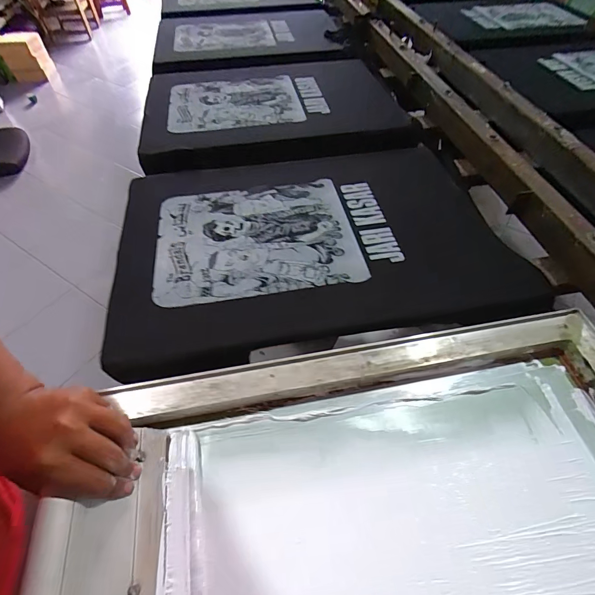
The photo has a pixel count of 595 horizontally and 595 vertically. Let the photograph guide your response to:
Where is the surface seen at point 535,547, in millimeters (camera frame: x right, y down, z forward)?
(216, 228, 318)

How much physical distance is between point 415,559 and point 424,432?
11.6cm

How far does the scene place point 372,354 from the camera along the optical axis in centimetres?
41.2

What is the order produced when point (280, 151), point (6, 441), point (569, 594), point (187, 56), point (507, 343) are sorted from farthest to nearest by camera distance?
point (187, 56) > point (280, 151) > point (507, 343) > point (569, 594) > point (6, 441)

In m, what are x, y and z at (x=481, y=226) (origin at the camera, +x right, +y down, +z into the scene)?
(0.372, -0.144, 0.708)

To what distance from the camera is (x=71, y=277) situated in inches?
69.84

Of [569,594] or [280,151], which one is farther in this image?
[280,151]

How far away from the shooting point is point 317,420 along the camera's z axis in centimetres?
39.0

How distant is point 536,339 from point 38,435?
1.667 ft

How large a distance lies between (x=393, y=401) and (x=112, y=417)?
288 millimetres

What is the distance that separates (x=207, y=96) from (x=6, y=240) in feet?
5.37

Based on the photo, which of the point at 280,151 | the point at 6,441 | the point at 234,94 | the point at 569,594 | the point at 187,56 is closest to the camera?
the point at 6,441

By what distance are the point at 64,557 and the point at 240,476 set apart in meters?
0.15

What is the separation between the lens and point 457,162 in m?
0.73

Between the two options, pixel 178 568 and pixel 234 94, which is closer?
pixel 178 568

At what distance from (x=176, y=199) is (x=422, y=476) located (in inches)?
22.43

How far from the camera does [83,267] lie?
1804mm

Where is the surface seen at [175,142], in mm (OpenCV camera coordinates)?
(-260, -330, 745)

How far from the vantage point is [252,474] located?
36.3cm

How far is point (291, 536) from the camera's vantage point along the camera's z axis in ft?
1.09

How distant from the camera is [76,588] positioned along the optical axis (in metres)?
0.24

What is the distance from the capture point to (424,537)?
32.3 centimetres

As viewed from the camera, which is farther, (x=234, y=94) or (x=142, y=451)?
(x=234, y=94)
